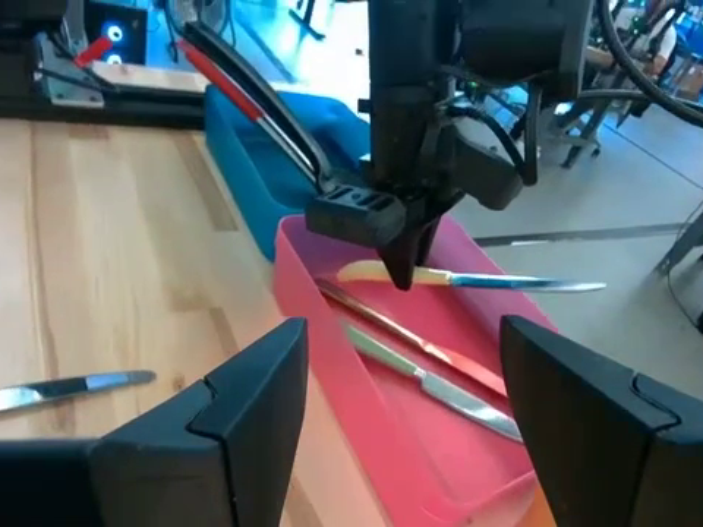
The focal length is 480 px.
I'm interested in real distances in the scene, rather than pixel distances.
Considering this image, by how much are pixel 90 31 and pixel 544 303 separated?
2.210 meters

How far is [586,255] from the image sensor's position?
8.438 ft

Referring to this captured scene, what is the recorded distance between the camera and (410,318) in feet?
1.449

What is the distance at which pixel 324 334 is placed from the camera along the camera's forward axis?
33.3cm

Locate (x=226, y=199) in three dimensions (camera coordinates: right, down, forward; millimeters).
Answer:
(-131, -67, 504)

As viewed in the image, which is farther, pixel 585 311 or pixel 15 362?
pixel 585 311

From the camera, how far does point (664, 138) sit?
4.788 m

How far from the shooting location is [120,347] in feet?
1.090

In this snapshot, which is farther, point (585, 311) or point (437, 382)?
point (585, 311)

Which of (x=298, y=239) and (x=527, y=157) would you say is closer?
(x=527, y=157)

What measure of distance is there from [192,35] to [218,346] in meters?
0.392

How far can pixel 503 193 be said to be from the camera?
29.4cm

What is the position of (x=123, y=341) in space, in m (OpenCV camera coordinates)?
(-0.158, 0.055, 0.337)

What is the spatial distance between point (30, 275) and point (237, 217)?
0.188 meters

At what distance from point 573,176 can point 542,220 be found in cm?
99.1

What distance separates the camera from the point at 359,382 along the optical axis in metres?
0.299

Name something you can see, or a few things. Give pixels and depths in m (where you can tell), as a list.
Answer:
- pale yellow handle (432,275): 0.382 m
- blade (545,286)

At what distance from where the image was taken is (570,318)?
2.080 m
